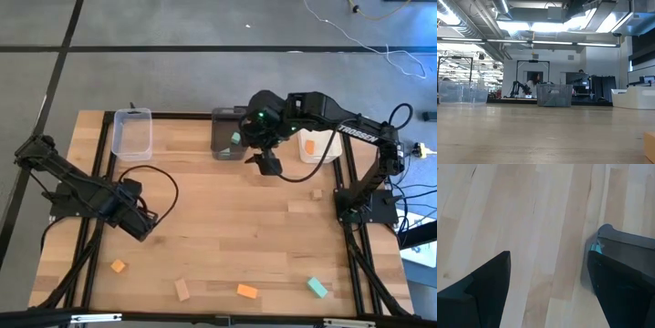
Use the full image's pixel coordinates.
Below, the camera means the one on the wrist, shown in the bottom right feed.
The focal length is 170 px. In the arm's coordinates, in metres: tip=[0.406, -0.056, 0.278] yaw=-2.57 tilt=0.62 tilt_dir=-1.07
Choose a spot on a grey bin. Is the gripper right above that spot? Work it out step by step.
Grey bin: at (638, 263)
Going straight down, the gripper lands at: (527, 271)
Gap right in the picture ≈ 0.260 m
Gap up in the picture ≈ 0.020 m
Picture right, in the arm's axes = (cos(yaw), sin(yaw)) = (cos(-2.57), sin(-2.57)) = (-0.841, -0.541)
Picture up, in the arm's axes = (-sin(yaw), cos(yaw)) = (0.541, -0.841)
Move = gap right × picture right + gap up × picture up = 0.260 × (-0.841, -0.541) + 0.020 × (0.541, -0.841) = (-0.208, -0.157) m
Goal = tip + move = (0.406, -0.056) + (-0.208, -0.157) = (0.198, -0.213) m
Length of the move = √((-0.208)² + (-0.157)²) = 0.261 m
Lined up (within 0.02 m)? 0.261 ≥ 0.02, so no
